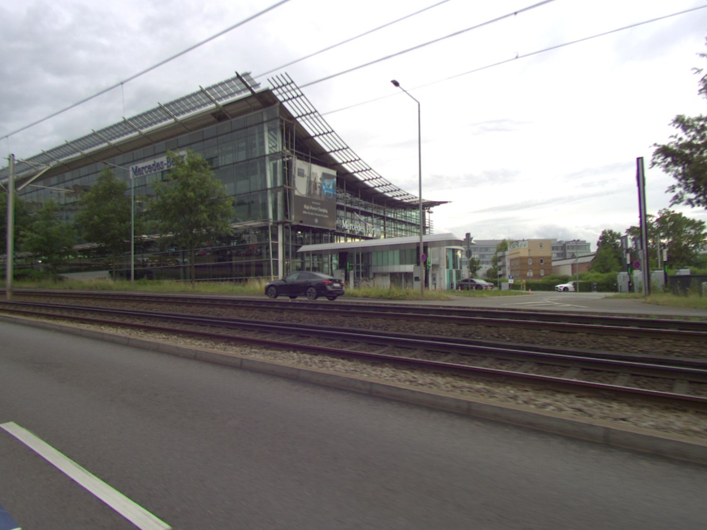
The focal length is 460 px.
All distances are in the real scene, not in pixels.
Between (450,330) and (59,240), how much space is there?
53214mm

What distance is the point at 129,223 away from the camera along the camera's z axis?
151 feet

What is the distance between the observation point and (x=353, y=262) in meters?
64.5

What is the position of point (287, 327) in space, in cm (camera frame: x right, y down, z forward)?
(-157, 144, 1084)

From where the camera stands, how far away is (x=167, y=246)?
1498 inches

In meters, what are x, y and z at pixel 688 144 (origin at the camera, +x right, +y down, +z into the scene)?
(13.42, -4.70, 18.83)

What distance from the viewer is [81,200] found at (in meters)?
42.1

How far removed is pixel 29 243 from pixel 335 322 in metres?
50.2

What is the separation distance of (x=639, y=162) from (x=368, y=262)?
1698 inches

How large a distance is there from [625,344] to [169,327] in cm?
1083

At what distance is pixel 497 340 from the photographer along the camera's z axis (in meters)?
8.58

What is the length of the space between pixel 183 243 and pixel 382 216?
3683 cm

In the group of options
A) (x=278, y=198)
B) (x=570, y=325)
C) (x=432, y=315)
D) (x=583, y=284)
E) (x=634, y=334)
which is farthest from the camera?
(x=583, y=284)

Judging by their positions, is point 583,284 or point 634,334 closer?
point 634,334

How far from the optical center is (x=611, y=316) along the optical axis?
9818mm

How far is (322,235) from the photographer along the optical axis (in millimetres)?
58749

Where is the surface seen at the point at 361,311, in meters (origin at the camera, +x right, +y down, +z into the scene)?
(0.20, 1.18, 11.91)

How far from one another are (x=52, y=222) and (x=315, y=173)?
30119 mm

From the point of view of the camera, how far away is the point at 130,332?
10.6m

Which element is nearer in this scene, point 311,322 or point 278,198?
point 311,322

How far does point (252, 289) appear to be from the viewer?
33537 mm

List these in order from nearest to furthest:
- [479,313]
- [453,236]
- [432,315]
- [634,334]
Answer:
[634,334], [432,315], [479,313], [453,236]

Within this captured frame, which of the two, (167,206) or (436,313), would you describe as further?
(167,206)
